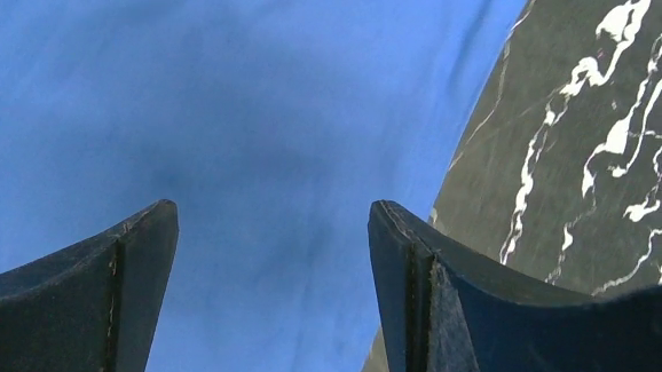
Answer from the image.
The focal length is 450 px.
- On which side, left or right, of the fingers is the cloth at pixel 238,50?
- Left, no doubt.
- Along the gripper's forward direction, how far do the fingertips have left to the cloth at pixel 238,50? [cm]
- That'd be 8 centimetres.
